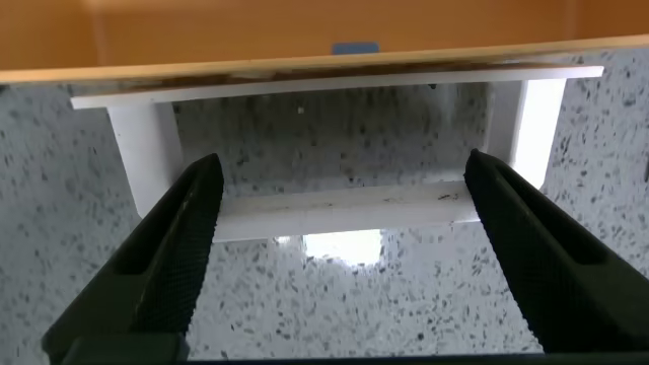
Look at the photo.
* **the point at <182, 305> observed depth (centimeters):** 8.3
* **the point at <492, 320> observed depth (centimeters):** 17.6
* **the point at <575, 30> observed depth (centimeters):** 12.8
* **the point at <185, 27> observed depth (centimeters):** 12.4
* **the point at <407, 143> observed depth (centimeters):** 14.4
* **the point at <549, 234> observed depth (centimeters):** 7.9
* **camera depth of the point at <268, 199> (centimeters):** 12.1
